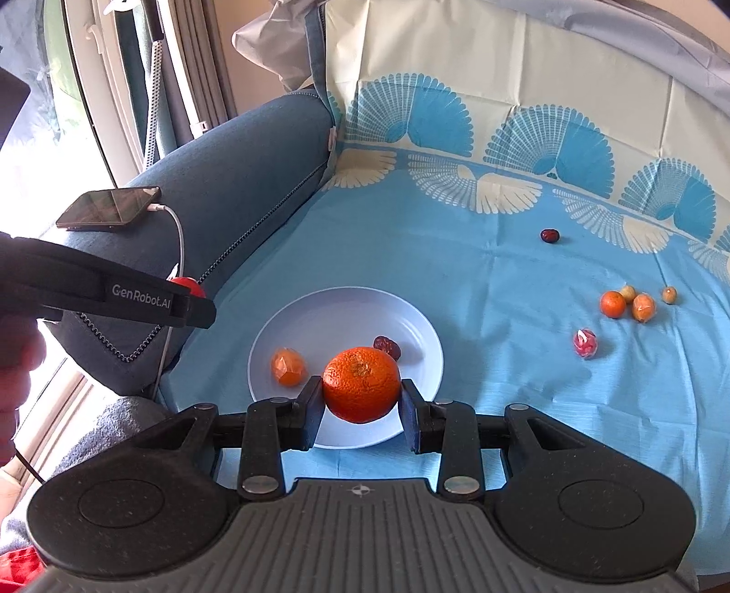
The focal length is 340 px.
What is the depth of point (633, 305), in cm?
36.7
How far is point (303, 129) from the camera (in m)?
0.572
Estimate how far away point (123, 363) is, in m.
0.297
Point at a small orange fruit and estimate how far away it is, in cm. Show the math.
Location: (361, 382)
Endpoints: (353, 348), (369, 421)
Size in the image = √((369 − 353)² + (421 − 348)²) = 75 px
True size ≈ 3.1 cm
Distance from the camera = focal length × true size / size in the image = 340 × 3.1 / 75 = 14.1 cm
